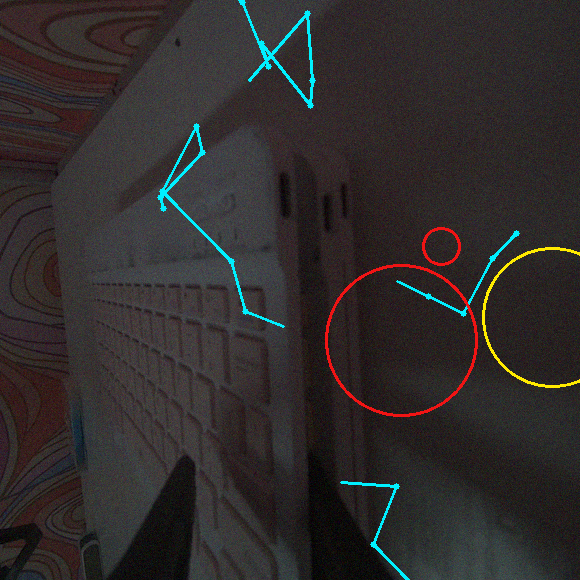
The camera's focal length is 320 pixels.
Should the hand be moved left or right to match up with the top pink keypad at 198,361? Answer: Left
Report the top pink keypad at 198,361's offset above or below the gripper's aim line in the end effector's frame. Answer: Up: 1.6 centimetres
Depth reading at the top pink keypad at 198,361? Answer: 11.4 centimetres
